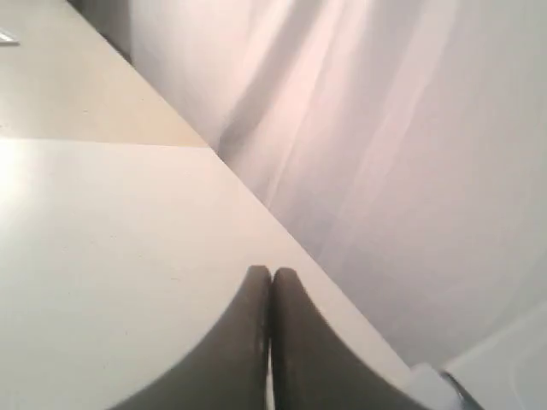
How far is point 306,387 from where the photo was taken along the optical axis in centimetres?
6.4

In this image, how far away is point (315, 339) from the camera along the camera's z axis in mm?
80

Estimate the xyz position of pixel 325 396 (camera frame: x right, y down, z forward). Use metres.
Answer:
(0.008, 0.030, 0.061)

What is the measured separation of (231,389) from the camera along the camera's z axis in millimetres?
62

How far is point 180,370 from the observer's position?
0.226ft

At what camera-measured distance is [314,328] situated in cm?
8.5

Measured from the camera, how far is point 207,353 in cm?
7.5

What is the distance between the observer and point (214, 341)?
0.259ft

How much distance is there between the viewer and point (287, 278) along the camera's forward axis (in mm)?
110

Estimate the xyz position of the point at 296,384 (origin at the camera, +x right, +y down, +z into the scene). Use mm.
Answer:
(4, 31, 66)

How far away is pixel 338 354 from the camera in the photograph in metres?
0.08

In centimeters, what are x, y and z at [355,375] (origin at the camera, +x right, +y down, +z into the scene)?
(1.4, 3.0, 6.9)
